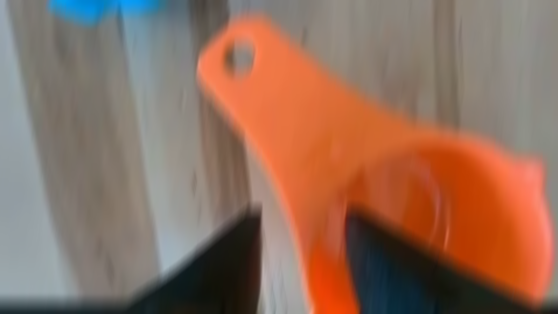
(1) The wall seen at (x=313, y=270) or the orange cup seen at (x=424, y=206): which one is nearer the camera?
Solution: The wall, it seems.
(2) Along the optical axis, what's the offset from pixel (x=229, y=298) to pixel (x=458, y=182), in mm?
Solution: 89 mm behind.
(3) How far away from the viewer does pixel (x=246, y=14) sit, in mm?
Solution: 159 mm.
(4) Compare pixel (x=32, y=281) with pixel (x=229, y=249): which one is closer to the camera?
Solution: pixel (x=229, y=249)
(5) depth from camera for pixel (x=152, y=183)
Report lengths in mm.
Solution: 165 mm.
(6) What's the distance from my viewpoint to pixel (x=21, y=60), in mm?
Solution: Pixel (x=21, y=60) sits about 153 mm away.
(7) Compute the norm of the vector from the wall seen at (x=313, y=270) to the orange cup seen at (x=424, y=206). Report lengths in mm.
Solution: approx 64 mm
